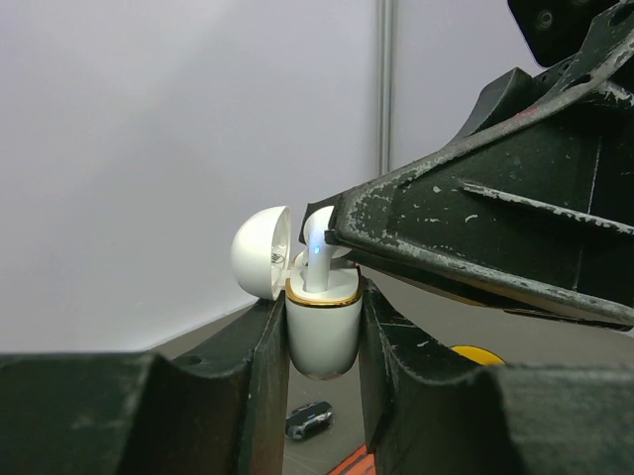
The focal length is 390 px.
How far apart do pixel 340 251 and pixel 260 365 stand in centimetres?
5.2

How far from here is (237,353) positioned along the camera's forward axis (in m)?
0.080

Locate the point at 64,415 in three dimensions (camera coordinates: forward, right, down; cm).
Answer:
(3.1, -2.1, 1.5)

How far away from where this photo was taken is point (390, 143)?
979 millimetres

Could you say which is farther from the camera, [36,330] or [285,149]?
[285,149]

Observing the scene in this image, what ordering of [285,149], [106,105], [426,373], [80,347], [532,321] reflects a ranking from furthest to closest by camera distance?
[285,149], [532,321], [80,347], [106,105], [426,373]

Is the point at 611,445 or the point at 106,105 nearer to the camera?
the point at 611,445

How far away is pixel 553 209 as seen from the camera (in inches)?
4.12

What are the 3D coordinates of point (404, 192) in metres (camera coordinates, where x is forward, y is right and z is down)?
(0.101, 0.022, -0.012)

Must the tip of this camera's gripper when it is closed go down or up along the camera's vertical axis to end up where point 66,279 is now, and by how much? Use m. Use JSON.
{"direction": "down", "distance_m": 0.044}

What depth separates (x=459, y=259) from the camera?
0.103 meters

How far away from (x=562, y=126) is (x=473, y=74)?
2.531ft

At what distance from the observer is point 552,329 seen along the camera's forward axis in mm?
673

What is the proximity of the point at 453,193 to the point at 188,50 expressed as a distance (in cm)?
64.6

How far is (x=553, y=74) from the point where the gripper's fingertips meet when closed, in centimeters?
12.8

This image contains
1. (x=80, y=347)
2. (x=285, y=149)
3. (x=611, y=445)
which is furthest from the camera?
(x=285, y=149)

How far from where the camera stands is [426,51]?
845 mm

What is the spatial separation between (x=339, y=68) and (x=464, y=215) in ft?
2.721

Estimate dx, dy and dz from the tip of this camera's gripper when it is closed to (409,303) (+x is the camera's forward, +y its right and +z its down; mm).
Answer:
(627, 175, 112)

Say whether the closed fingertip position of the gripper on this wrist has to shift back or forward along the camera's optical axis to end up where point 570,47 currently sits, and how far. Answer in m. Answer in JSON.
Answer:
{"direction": "forward", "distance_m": 0.029}

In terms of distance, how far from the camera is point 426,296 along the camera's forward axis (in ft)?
2.623

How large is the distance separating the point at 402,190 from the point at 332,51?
32.28 inches

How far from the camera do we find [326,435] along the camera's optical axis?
481 mm

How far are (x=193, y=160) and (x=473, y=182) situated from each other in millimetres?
638

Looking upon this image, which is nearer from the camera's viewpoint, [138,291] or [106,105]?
[106,105]

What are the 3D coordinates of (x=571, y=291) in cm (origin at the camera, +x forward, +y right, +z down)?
(10.2, 6.6, 1.4)

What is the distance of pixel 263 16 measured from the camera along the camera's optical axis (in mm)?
696
